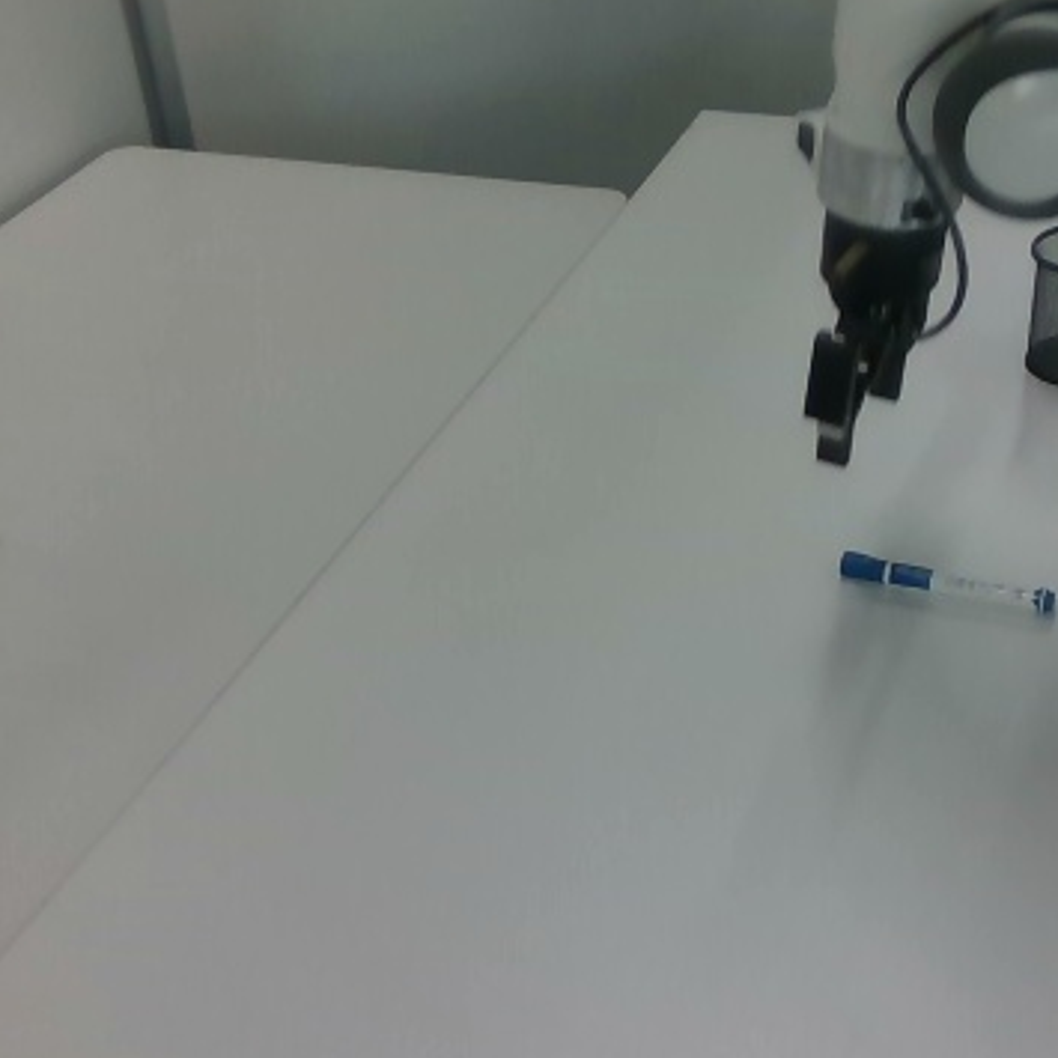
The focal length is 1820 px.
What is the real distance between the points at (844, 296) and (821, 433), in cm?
8.9
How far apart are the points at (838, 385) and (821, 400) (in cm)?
3.6
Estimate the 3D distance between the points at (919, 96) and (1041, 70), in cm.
12.3
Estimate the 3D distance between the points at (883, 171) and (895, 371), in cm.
19.9
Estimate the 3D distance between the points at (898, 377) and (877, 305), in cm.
12.3
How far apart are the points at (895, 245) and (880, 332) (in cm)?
6.8
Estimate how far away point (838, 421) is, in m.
1.11
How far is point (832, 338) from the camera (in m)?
1.09
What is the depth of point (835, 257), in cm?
109.4
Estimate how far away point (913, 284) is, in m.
1.09
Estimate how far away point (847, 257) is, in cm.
108.7
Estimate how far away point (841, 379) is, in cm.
109.6
